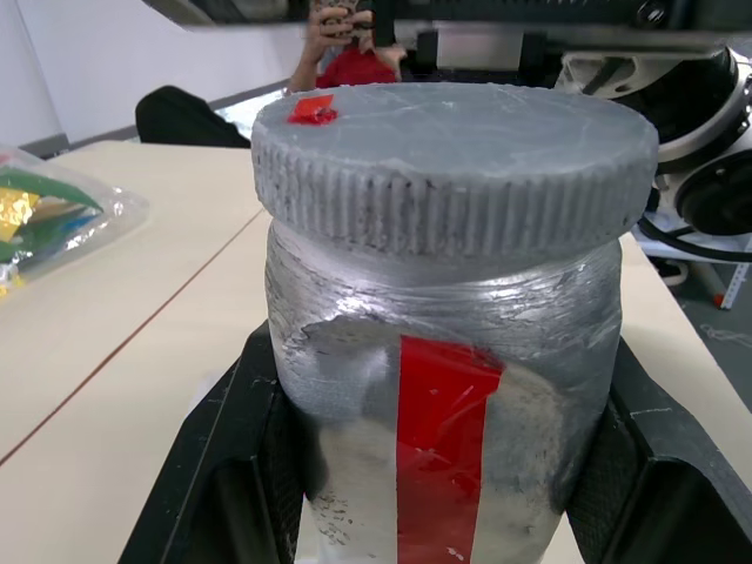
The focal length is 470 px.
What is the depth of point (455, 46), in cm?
9.0
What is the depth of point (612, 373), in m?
0.065
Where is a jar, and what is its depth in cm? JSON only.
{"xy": [448, 398], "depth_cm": 5.6}
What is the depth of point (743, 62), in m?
0.210
